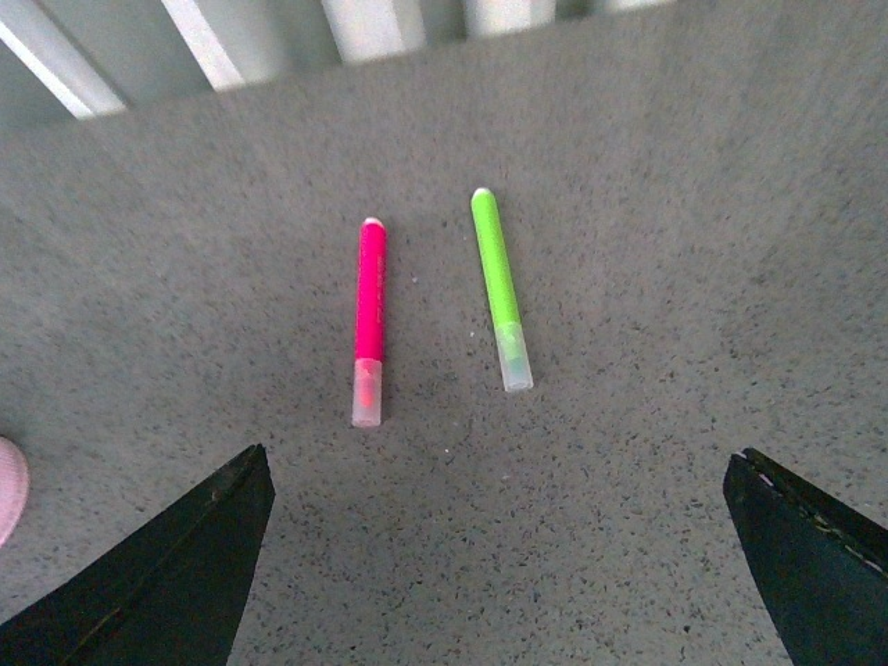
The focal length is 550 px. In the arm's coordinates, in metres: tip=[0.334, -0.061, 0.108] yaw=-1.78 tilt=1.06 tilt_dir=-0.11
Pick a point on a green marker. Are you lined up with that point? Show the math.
Green marker: at (500, 287)
Spot straight below the gripper: (523, 583)
Error right in the picture ≈ -0.004 m
Error up in the picture ≈ 0.153 m
Picture right, in the arm's axes = (cos(yaw), sin(yaw)) = (cos(-1.78), sin(-1.78)) = (-0.208, -0.978)
Picture up, in the arm's axes = (-sin(yaw), cos(yaw)) = (0.978, -0.208)
Move = error right · picture right + error up · picture up = -0.004 · (-0.208, -0.978) + 0.153 · (0.978, -0.208) = (0.150, -0.028) m
Goal = tip + move = (0.334, -0.061) + (0.150, -0.028) = (0.484, -0.089) m
Distance to move = √(0.150² + (-0.028)²) = 0.153 m
Lined up (within 0.02 m)? 0.153 ≥ 0.02, so no
